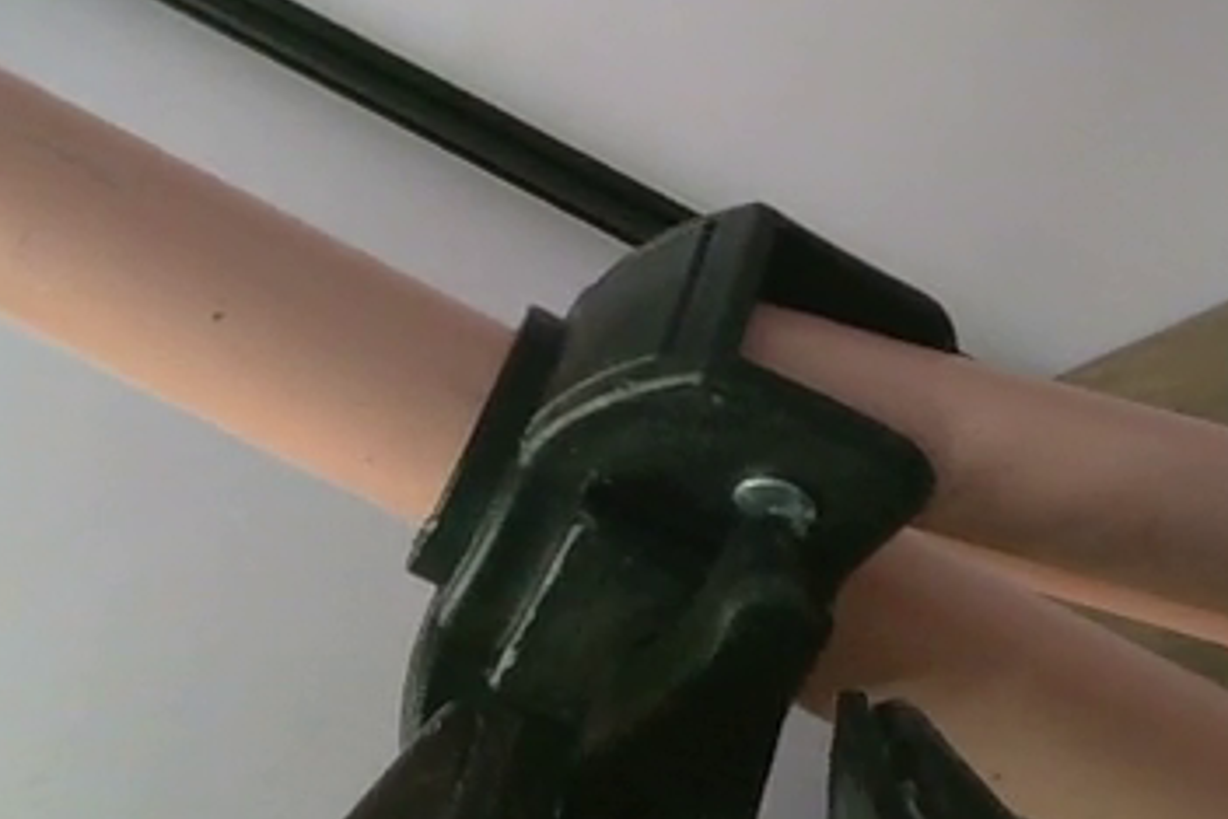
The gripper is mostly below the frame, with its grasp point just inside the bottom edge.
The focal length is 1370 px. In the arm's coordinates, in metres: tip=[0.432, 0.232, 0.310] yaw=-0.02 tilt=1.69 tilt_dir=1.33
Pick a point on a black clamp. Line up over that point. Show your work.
Black clamp: pixel (659, 509)
Where the gripper would land: (680, 783)
Error right in the picture ≈ 0.013 m
Error up in the picture ≈ 0.011 m
Picture right, in the arm's axes = (cos(yaw), sin(yaw)) = (cos(-0.02), sin(-0.02)) = (1.000, -0.020)
Picture up, in the arm's axes = (-sin(yaw), cos(yaw)) = (0.020, 1.000)
Move = error right * picture right + error up * picture up = 0.013 * (1.000, -0.020) + 0.011 * (0.020, 1.000) = (0.013, 0.011) m
Goal = tip + move = (0.432, 0.232) + (0.013, 0.011) = (0.445, 0.243) m
Distance to move = sqrt(0.013^2 + 0.011^2) = 0.017 m
Lined up already (within 0.02 m)? 0.017 < 0.02, so yes
